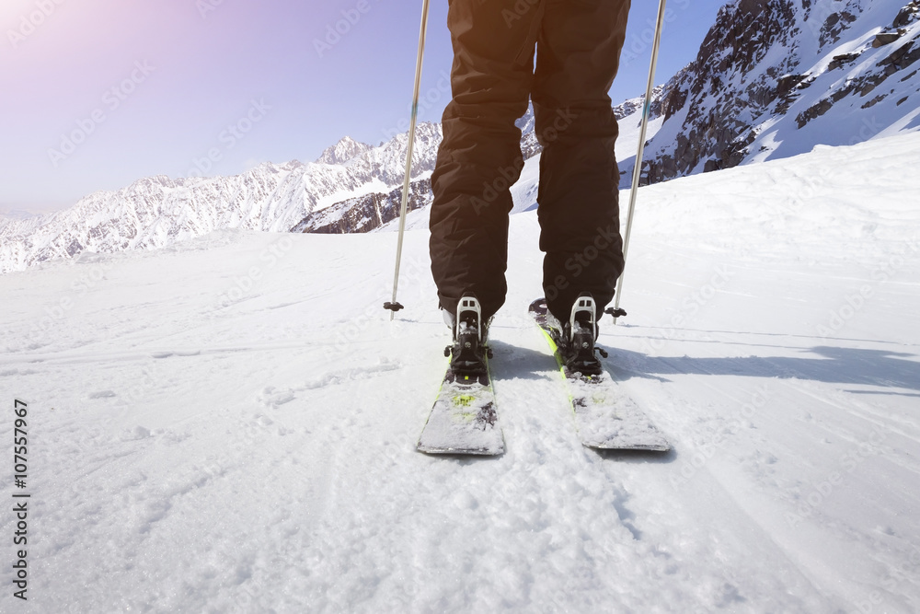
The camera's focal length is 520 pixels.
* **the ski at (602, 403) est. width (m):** 0.095
